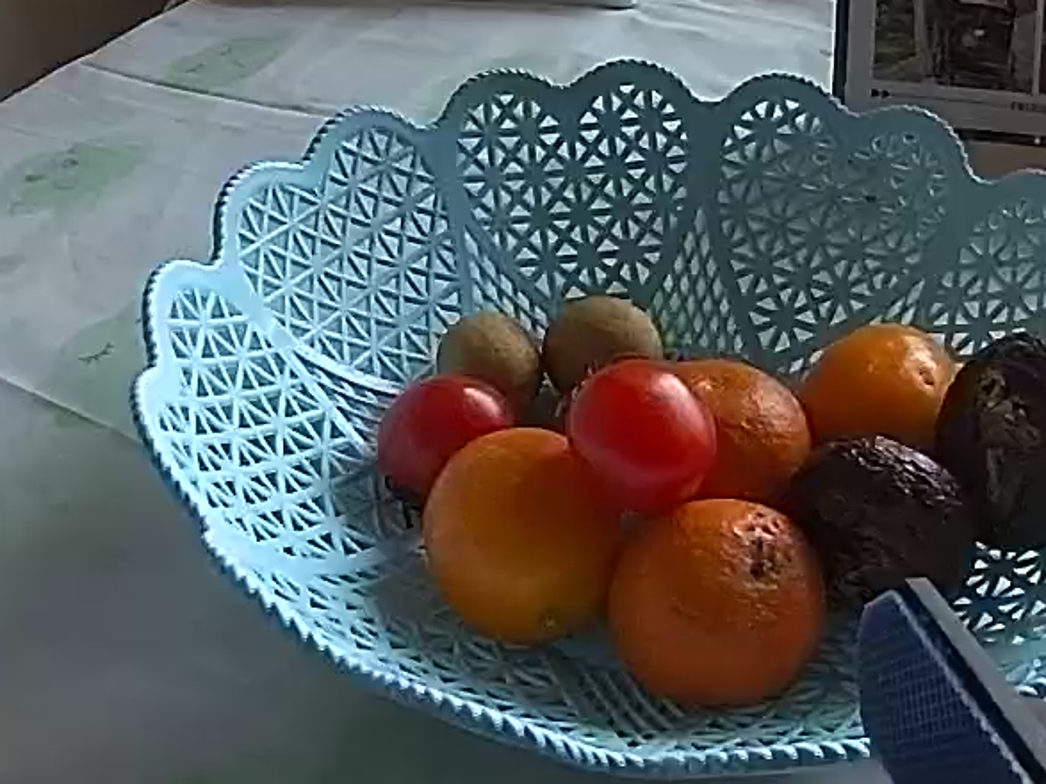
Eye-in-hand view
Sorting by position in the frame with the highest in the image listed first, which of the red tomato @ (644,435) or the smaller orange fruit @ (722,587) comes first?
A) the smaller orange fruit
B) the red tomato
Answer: B)
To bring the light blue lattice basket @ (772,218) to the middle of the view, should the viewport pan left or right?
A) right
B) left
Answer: A)
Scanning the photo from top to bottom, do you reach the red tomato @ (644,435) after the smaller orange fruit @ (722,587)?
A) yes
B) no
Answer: B)
